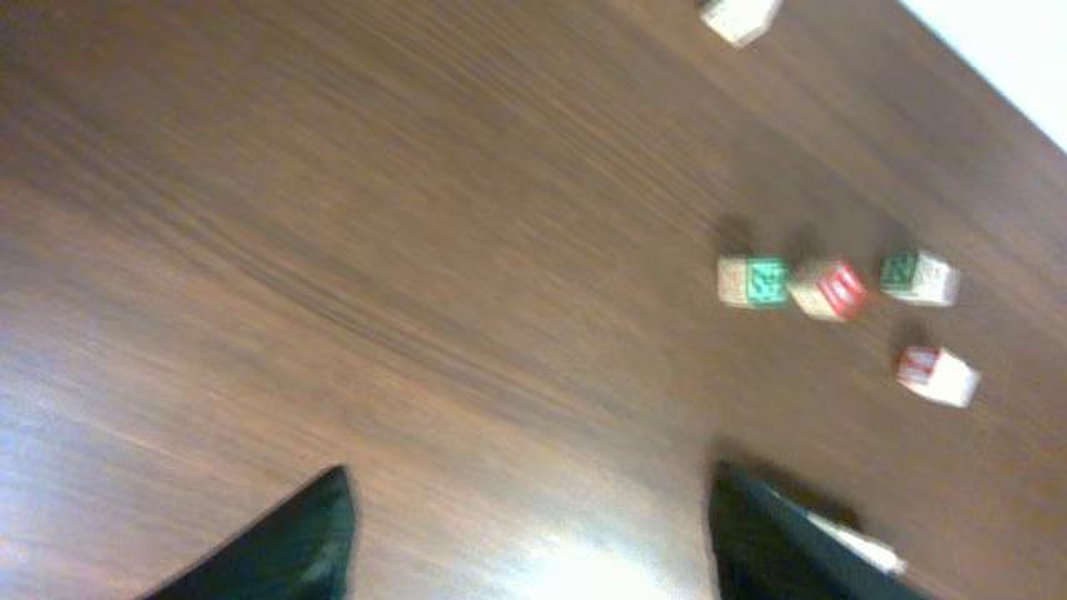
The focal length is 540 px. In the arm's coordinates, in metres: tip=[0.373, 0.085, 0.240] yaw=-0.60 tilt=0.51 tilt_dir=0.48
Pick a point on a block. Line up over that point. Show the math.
Block: at (936, 374)
Going straight down, the gripper lands at: (429, 348)
Error right in the picture ≈ 0.379 m
Error up in the picture ≈ -0.022 m
Picture right, in the arm's axes = (cos(yaw), sin(yaw)) = (cos(-0.60), sin(-0.60)) = (0.825, -0.565)
Picture up, in the arm's axes = (-sin(yaw), cos(yaw)) = (0.565, 0.825)
Move = error right × picture right + error up × picture up = 0.379 × (0.825, -0.565) + (-0.022) × (0.565, 0.825) = (0.300, -0.232) m
Goal = tip + move = (0.373, 0.085) + (0.300, -0.232) = (0.673, -0.147) m
Distance to move = √(0.300² + (-0.232)²) = 0.379 m
Lined up before the move (within 0.02 m)? 0.379 ≥ 0.02, so no
